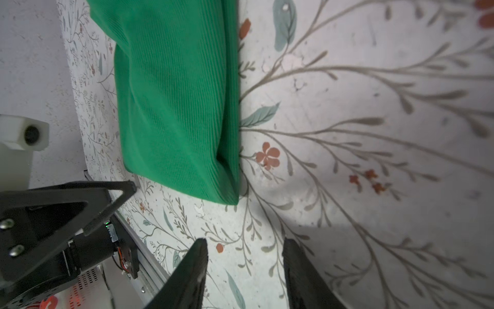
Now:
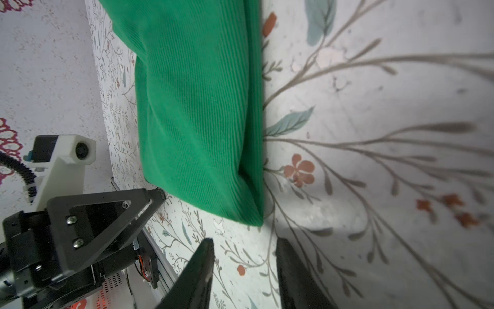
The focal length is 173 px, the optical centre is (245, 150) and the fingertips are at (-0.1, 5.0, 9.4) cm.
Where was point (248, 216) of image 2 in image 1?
[226, 197]
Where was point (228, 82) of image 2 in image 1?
[208, 78]
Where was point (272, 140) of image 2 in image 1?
[246, 130]
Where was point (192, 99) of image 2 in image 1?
[174, 91]
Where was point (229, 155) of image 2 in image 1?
[209, 142]
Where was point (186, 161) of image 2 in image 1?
[168, 149]
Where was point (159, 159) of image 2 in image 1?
[142, 147]
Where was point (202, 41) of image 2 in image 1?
[184, 39]
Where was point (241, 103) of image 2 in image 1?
[219, 96]
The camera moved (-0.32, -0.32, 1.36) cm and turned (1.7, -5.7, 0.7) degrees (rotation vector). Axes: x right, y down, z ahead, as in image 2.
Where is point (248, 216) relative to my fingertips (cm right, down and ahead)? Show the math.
In image 1: (226, 197)
Lens distortion: small, but non-square pixels can throw off triangulation
Depth ≈ 10.0 cm
Right of the camera ≈ 0.2 cm
Down from the camera ≈ 3.6 cm
Offset = (right, down, depth) - fingertips = (0.2, 3.6, 10.0) - (-0.1, 5.0, 9.4) = (0.3, -1.4, 0.6) cm
Between the fingers? maybe
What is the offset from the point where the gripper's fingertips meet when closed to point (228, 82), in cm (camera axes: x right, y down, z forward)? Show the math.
In image 1: (208, 78)
Lens distortion: small
Corrected for the turn = (208, 78) rotated by (-1.7, 5.7, -0.7) degrees = (225, 85)
Parallax in x = 225 - 228 = -3 px, too small to triangulate
Depth ≈ 9.1 cm
Right of the camera ≈ -0.9 cm
Down from the camera ≈ -3.3 cm
Offset = (right, down, depth) - fingertips = (-0.9, -3.3, 9.1) - (-0.1, 5.0, 9.4) = (-0.8, -8.3, -0.3) cm
Between the fingers? no
